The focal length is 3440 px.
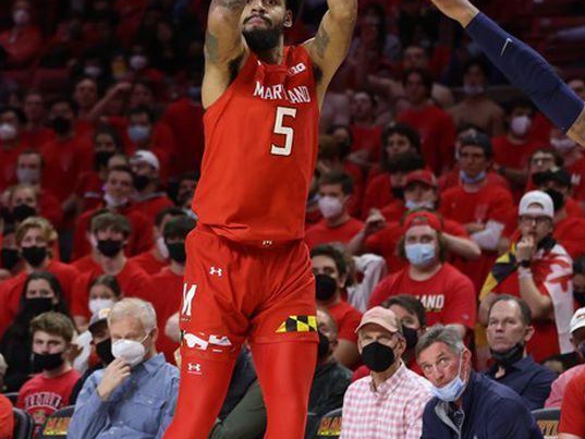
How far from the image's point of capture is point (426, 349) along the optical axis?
17.7m

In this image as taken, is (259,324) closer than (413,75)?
Yes

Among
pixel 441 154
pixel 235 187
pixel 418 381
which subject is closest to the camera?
pixel 235 187

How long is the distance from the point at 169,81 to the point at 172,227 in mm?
11020

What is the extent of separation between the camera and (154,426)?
1950 centimetres

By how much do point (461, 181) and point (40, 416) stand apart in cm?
466

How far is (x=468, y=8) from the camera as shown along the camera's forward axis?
12653 mm

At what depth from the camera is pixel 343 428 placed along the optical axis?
18.6m

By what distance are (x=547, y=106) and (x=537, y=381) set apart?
6829 millimetres

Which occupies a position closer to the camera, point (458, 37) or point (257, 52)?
point (257, 52)

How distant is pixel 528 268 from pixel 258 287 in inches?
313

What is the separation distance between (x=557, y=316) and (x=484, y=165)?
11.0ft

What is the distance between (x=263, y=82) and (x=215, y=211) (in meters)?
0.54

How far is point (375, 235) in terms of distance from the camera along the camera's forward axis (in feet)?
75.9

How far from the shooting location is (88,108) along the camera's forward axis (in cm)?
3226

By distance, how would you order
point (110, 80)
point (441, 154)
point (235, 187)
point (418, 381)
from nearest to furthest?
1. point (235, 187)
2. point (418, 381)
3. point (441, 154)
4. point (110, 80)

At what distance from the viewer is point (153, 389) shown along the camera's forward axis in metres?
19.7

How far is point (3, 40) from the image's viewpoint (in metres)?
37.2

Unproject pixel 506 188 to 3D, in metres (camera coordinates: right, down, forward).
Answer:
(1.50, -0.21, 24.23)

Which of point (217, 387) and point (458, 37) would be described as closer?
point (217, 387)

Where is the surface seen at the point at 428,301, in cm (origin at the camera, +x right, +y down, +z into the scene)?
(84, 50, 2120)

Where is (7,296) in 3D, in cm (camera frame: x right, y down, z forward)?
(-200, 54, 2401)

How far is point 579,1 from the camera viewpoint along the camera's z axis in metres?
32.3
